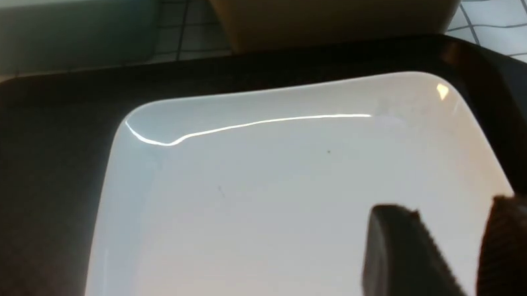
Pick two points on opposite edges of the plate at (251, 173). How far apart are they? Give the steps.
Real size ~ 25.6 cm
Edge pixels: (95, 228), (506, 179)
Apparent size = sqrt((506 - 95)**2 + (228 - 179)**2) = 414 px
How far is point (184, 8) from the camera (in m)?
0.60
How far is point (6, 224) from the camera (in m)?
0.41
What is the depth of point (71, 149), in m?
0.46
